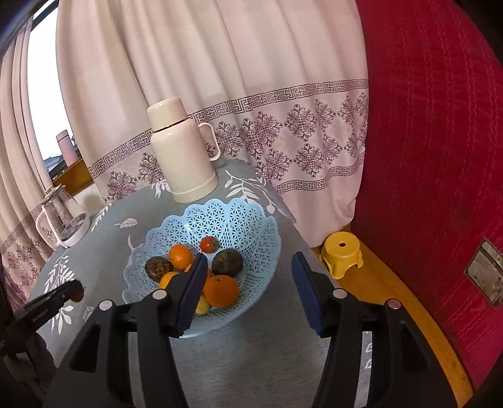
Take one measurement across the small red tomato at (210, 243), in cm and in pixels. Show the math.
Real size ≈ 3.0 cm
Opposite edges: (200, 249), (218, 240)
Apparent size = √((218 - 200)² + (249 - 240)²) = 20 px
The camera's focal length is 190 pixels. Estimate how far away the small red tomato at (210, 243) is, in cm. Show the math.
Distance from the camera = focal length × real size / apparent size = 190 × 3.0 / 20 = 28.5 cm
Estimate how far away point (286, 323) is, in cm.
16.4
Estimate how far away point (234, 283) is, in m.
0.201
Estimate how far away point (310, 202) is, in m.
0.882
